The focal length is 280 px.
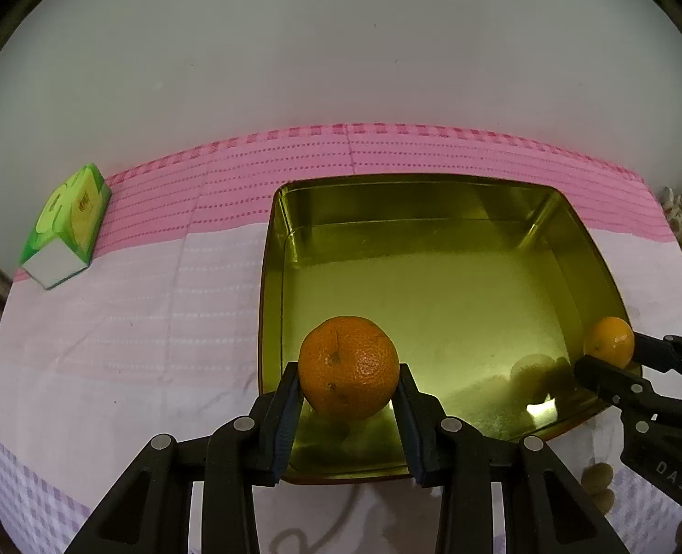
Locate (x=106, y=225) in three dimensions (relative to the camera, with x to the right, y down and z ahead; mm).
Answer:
(-286, -69, 255)

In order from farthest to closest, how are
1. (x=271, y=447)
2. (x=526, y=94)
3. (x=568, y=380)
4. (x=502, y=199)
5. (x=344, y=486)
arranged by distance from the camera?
(x=526, y=94)
(x=502, y=199)
(x=568, y=380)
(x=344, y=486)
(x=271, y=447)

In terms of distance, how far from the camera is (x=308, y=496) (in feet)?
0.40

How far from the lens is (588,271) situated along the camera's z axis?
0.527 feet

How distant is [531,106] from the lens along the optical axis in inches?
10.46

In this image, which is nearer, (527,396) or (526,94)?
(527,396)

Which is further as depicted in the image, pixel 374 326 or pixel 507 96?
pixel 507 96

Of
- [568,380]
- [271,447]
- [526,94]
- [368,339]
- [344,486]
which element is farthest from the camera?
[526,94]

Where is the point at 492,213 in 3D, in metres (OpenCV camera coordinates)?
(0.130, -0.057, 0.216)

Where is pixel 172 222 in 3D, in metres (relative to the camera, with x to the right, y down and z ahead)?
(-0.165, -0.056, 0.241)

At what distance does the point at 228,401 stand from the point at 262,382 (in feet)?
0.20

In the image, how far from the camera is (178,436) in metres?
0.14

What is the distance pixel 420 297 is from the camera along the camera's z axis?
7.43 inches

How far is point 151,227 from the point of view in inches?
9.47

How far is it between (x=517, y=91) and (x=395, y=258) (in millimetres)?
298

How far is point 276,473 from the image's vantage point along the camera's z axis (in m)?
0.06

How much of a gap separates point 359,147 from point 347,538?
0.34m

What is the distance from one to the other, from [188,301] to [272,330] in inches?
3.59

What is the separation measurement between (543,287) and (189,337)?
27.5 cm

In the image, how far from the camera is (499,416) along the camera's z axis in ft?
0.46

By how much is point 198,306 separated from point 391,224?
163mm

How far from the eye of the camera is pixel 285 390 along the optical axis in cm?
9.3

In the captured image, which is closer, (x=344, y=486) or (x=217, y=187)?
(x=344, y=486)
